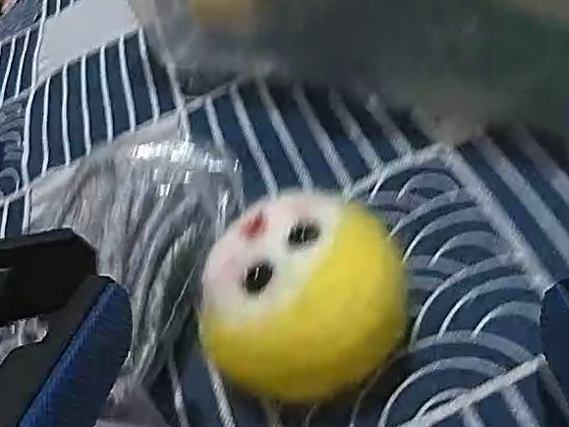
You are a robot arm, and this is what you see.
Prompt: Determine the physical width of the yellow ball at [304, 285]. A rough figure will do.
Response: The span of the yellow ball at [304, 285] from edge to edge is 4 cm.

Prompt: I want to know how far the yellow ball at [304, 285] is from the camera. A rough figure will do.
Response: The estimated depth of the yellow ball at [304, 285] from the camera is 12 cm.

